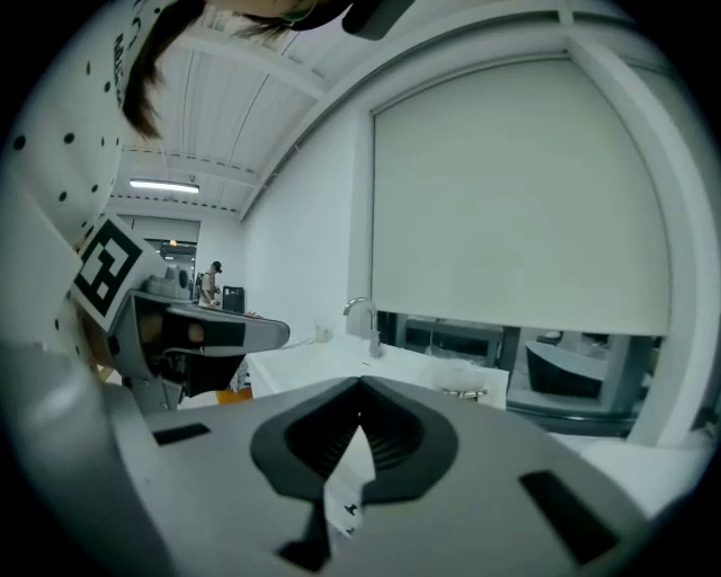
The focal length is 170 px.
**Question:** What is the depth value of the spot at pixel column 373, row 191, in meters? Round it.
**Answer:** The spot at pixel column 373, row 191 sits about 1.05 m away.

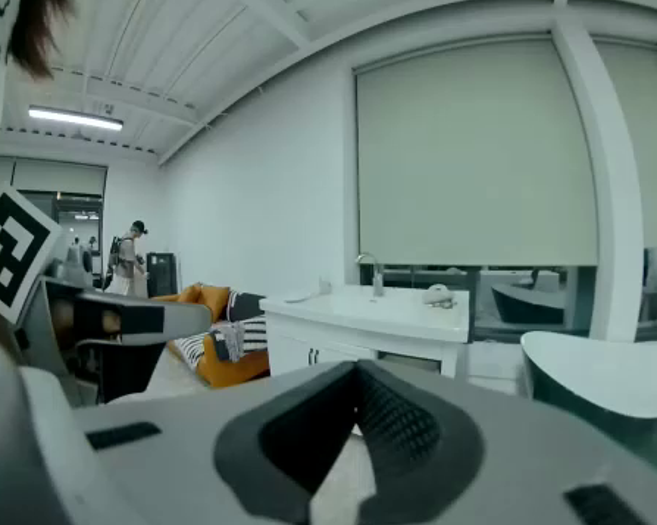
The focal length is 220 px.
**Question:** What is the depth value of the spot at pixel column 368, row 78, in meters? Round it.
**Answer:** The spot at pixel column 368, row 78 sits about 1.41 m away.

